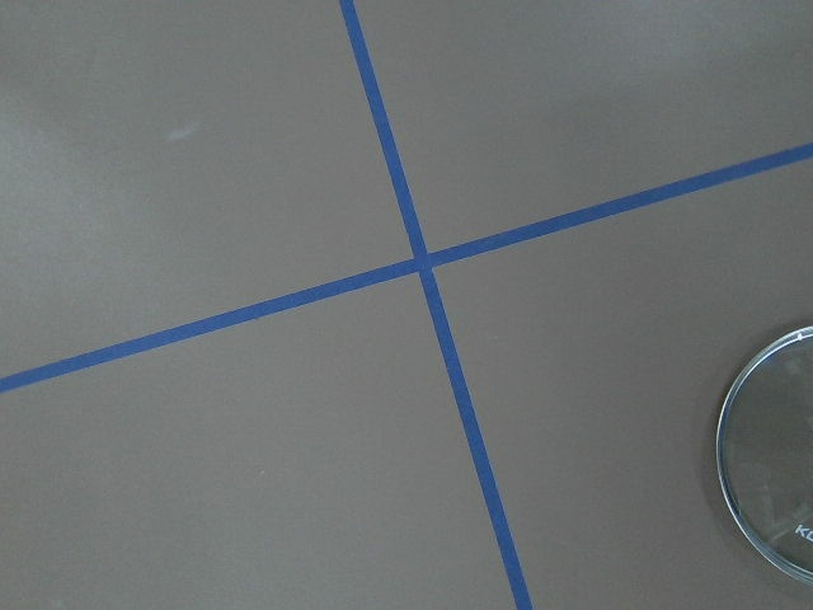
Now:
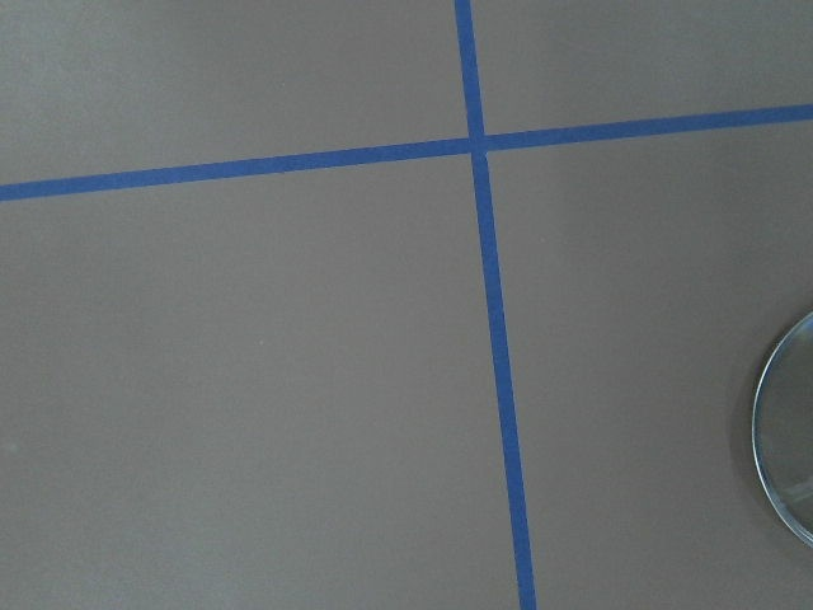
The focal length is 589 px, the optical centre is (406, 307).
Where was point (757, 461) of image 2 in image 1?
[732, 508]
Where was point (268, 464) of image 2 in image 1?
[286, 584]
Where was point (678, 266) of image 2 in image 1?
[624, 338]
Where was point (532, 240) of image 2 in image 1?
[487, 338]
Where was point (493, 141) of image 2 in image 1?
[437, 257]
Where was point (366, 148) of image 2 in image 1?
[326, 283]
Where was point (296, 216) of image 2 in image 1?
[275, 354]
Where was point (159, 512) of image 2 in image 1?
out of view
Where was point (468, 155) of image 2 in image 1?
[416, 274]
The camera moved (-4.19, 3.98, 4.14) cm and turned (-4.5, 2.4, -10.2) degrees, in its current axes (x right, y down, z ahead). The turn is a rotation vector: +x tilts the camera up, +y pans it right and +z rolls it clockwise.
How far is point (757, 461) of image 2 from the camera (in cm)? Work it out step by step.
Same point in image 1: (732, 508)
Lens distortion: small
Without the rotation = (732, 508) rotated by (4.5, -2.4, 10.2) degrees = (658, 504)
Disparity in x = 658 - 757 = -99 px
Pixels from centre = 658 - 406 = 252 px
Depth = (focal length × move right - pixels from centre × move ahead) / disparity = (589 × (-4.19) - 252 × 4.14) / (-99) = (-2467.91 - 1043.28) / (-99) = -3511.19 / (-99) = 35.5 cm
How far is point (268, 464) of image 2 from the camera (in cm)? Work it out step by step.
Same point in image 1: (286, 584)
Lens distortion: small
Without the rotation = (286, 584) rotated by (4.5, -2.4, 10.2) degrees = (222, 505)
Disparity in x = 222 - 268 = -46 px
Pixels from centre = 222 - 406 = -184 px
Depth = (focal length × move right - pixels from centre × move ahead) / disparity = (589 × (-4.19) - (-184) × 4.14) / (-46) = (-2467.91 - (-761.76)) / (-46) = -1706.15 / (-46) = 37.1 cm
